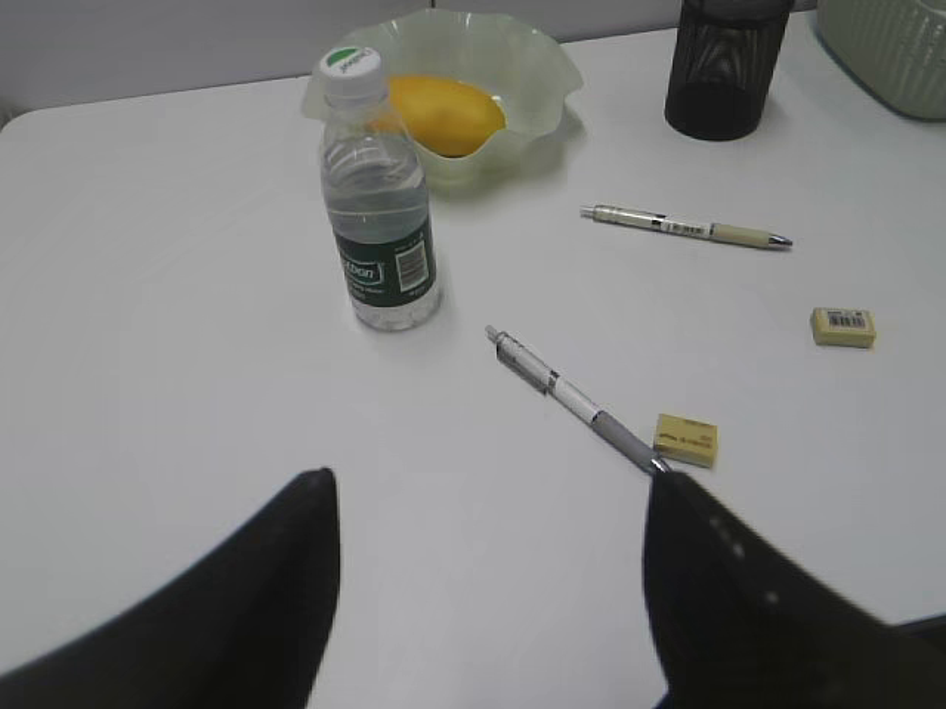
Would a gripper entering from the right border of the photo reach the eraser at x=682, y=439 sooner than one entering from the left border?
yes
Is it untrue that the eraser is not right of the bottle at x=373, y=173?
yes
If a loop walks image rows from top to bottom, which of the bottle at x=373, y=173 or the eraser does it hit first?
the bottle
